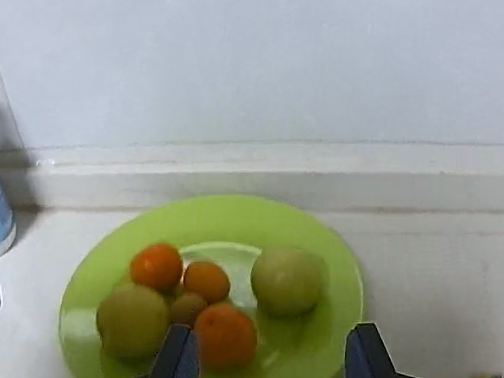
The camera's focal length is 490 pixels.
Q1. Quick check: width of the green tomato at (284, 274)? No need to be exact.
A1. ~5 cm

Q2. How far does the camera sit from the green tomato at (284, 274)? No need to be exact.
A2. ~32 cm

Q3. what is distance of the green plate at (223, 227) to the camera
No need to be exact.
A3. ~40 cm

